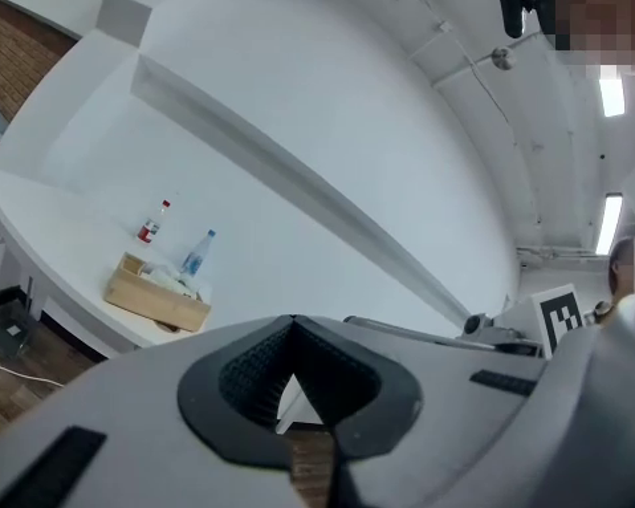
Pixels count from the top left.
Question: How far into the scene is the point at (451, 77), counting from the camera?
Answer: Roughly 1209 mm from the viewpoint.

Question: Report the depth difference of the point at (285, 218) with respect to the point at (204, 288).
Answer: Roughly 235 mm farther from the camera.

Question: Check whether the distance from the camera to the point at (383, 68) is below 2000 mm. (Y/N)
Answer: Y

Question: Give me the direct distance from the point at (204, 288) to the point at (285, 218).
Answer: The distance is about 522 mm.

Question: Along the viewing direction, how far away is the point at (215, 80)?
Answer: About 622 mm.

Question: Estimate the camera's range to the point at (256, 195).
Answer: Depth: 934 mm.

Question: How far is the point at (215, 80) located from the point at (451, 77)?
Answer: They're about 1927 mm apart.

